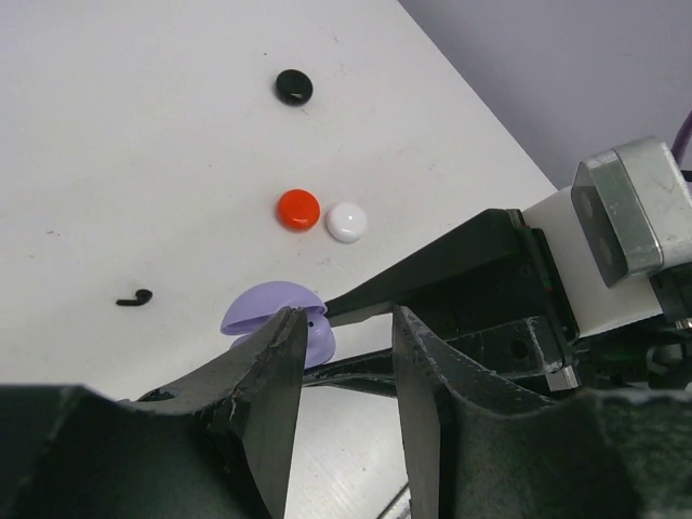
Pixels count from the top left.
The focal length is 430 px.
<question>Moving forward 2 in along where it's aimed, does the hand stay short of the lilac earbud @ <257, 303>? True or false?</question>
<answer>False.</answer>
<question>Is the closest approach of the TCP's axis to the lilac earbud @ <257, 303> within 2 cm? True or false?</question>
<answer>False.</answer>
